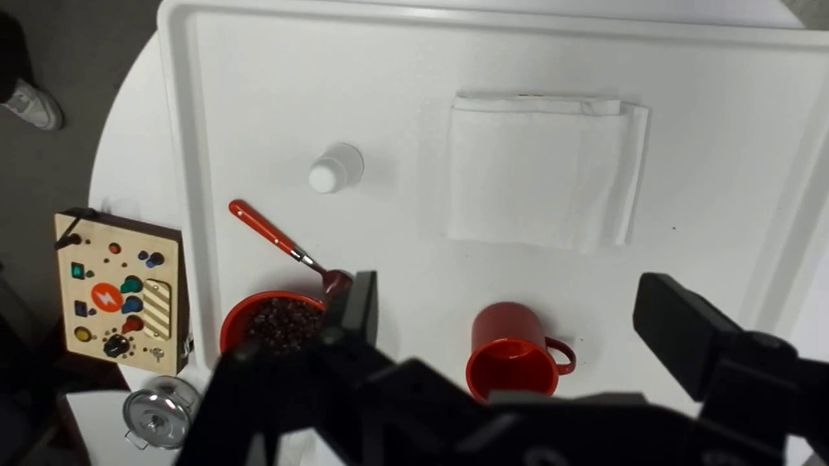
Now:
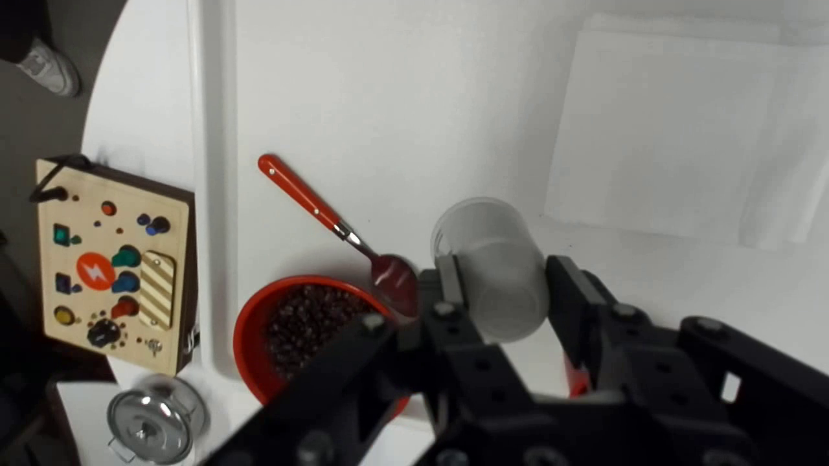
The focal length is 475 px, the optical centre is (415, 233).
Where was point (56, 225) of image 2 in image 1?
[73, 263]
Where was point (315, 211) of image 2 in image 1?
[275, 240]
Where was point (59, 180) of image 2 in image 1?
[75, 229]
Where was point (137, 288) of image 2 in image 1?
[141, 309]
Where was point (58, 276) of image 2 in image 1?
[76, 303]
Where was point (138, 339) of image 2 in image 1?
[144, 349]
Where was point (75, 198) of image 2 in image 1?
[87, 242]
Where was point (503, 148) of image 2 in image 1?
[409, 188]
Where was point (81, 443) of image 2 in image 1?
[91, 446]
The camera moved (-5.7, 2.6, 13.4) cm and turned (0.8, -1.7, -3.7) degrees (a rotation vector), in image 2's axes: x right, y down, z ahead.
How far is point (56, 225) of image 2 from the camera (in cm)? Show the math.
In image 1: (73, 263)
Lens distortion: small
Corrected for the turn = (73, 263) rotated by (-0.8, 1.7, 3.7) degrees = (92, 248)
Disparity in x = 92 - 56 = 36 px
Pixels from centre = 92 - 415 = -323 px
Depth = (focal length × move right - pixels from centre × move ahead) / disparity = (475 × (-5.7) - (-323) × 13.4) / 36 = (-2707.5 - (-4328.2)) / 36 = 1620.7 / 36 = 45.0 cm
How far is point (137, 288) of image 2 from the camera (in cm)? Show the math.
In image 1: (141, 309)
Lens distortion: small
Corrected for the turn = (141, 309) rotated by (-0.8, 1.7, 3.7) degrees = (154, 297)
Disparity in x = 154 - 137 = 17 px
Pixels from centre = 154 - 415 = -261 px
Depth = (focal length × move right - pixels from centre × move ahead) / disparity = (475 × (-5.7) - (-261) × 13.4) / 17 = (-2707.5 - (-3497.4)) / 17 = 789.9 / 17 = 46.5 cm
